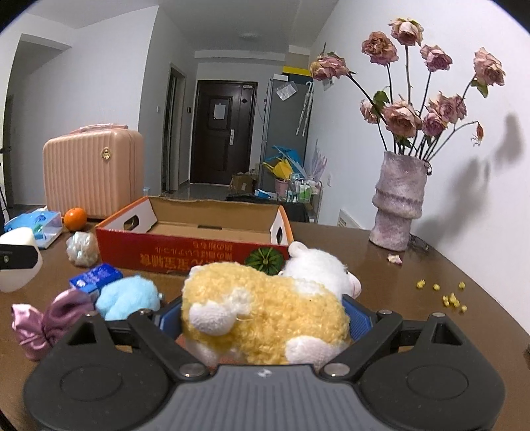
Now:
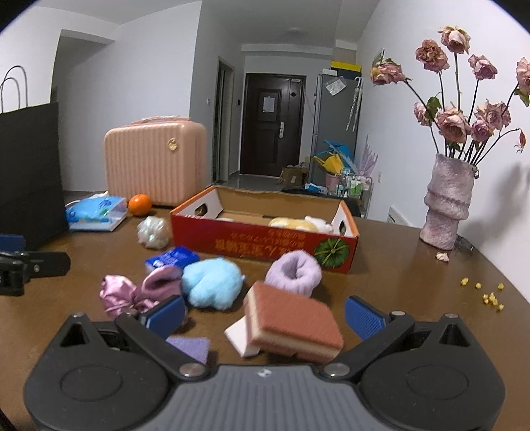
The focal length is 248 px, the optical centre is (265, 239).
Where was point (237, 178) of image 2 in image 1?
[187, 188]
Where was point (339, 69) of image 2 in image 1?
[290, 74]
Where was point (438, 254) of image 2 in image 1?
[390, 257]
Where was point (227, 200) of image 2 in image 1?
[160, 210]
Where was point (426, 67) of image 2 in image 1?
[372, 60]
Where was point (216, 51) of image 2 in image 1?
[169, 58]
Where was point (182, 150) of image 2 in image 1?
[115, 159]
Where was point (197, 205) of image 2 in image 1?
[127, 217]
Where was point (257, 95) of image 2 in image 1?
[208, 103]
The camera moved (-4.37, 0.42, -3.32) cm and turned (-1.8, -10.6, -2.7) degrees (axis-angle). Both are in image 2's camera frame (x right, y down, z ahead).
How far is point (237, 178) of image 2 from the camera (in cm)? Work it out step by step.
Same point in image 1: (187, 188)
Lens distortion: small
Corrected for the turn = (187, 188) rotated by (1.8, 10.6, 2.7) degrees = (237, 179)
Shift in y = 179 − 178 = 1 px, too small to triangulate
Depth ≈ 446.8 cm
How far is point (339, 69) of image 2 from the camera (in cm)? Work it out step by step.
Same point in image 1: (290, 74)
Lens distortion: too large to triangulate
Depth ≈ 249.8 cm
